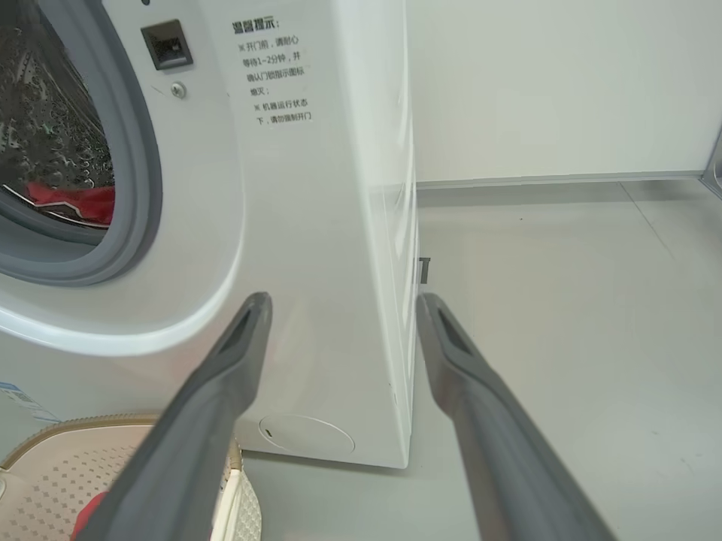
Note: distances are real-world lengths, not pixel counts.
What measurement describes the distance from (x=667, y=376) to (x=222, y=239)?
59.0 centimetres

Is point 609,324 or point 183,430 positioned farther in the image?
point 609,324

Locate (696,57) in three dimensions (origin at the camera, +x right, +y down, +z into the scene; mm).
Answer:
(544, -345, 639)

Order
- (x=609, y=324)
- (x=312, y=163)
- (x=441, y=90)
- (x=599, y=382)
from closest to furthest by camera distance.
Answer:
(x=312, y=163), (x=599, y=382), (x=609, y=324), (x=441, y=90)

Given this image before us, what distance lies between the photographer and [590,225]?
799 millimetres

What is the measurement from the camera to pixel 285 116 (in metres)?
0.19

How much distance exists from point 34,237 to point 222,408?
400 mm

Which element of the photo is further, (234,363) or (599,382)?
(599,382)

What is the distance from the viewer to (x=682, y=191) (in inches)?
33.42

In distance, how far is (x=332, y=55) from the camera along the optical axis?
17.2 centimetres

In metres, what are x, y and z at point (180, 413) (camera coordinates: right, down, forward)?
(-0.035, 0.027, 0.067)

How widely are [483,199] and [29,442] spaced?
938 millimetres

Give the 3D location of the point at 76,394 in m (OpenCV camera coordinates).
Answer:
(-0.352, 0.152, 0.415)

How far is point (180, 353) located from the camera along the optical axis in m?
0.33

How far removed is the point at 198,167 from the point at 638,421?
563mm

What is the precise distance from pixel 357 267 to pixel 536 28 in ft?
2.07

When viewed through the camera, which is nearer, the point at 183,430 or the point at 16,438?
the point at 183,430

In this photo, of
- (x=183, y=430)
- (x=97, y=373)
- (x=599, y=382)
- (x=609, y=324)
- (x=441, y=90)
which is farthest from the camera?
(x=441, y=90)

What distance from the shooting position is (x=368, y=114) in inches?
8.17

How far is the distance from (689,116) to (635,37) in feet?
0.61

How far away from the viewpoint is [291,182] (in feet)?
0.69

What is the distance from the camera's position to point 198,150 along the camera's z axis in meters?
0.22

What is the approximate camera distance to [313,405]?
35.6 cm
